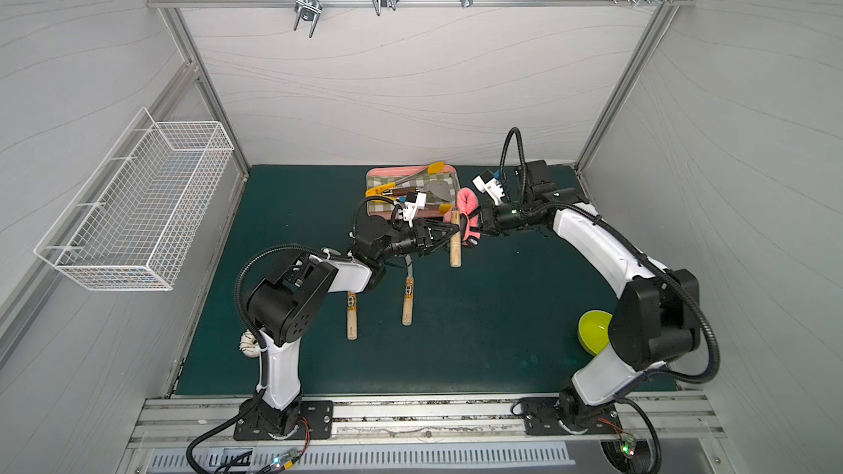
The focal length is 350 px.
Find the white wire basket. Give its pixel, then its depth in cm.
(134, 217), 69.9 cm
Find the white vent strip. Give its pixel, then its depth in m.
(562, 454), 0.717 m
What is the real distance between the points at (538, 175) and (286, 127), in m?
0.80
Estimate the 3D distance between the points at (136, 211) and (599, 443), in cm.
104.9
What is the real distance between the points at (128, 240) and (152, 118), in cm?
27.2
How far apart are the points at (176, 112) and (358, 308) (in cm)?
64.3
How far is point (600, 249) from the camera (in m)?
0.54
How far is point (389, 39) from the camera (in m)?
0.93
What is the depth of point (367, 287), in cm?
72.8
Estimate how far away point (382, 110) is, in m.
1.11
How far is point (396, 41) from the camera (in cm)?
93.4
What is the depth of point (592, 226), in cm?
57.2
